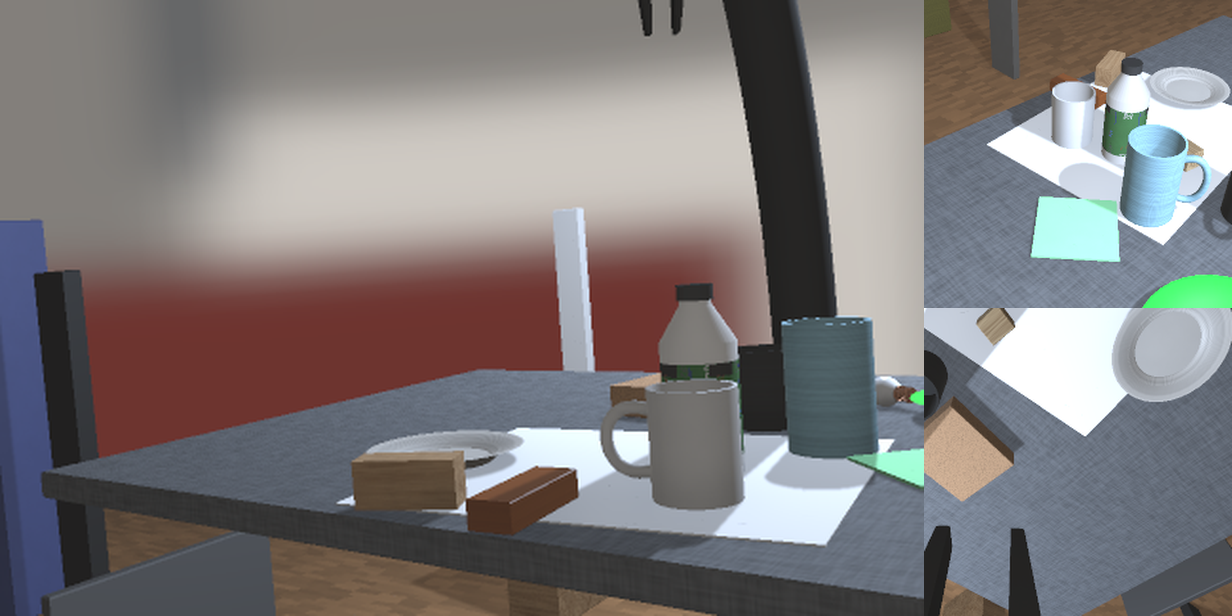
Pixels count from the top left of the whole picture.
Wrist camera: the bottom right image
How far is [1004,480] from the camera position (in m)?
0.574

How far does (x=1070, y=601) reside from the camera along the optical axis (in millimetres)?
806

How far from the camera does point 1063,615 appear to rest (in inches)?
33.00

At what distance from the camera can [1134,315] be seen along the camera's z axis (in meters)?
0.447

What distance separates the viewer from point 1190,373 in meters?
0.513

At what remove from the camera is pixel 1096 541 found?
69.9 cm
